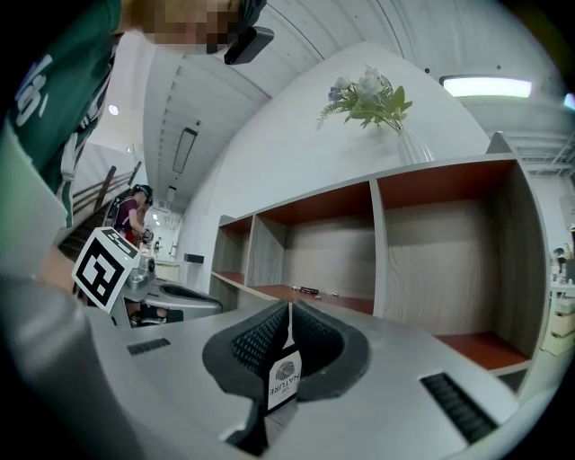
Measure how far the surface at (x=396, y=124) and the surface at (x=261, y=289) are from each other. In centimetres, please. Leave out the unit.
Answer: 48.9
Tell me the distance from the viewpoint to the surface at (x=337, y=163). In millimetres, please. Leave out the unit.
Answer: 392
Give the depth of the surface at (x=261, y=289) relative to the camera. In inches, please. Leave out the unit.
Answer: 12.6
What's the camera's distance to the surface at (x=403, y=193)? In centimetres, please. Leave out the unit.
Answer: 19.7
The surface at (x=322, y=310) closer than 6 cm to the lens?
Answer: nope
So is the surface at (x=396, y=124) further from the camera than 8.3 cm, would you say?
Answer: yep
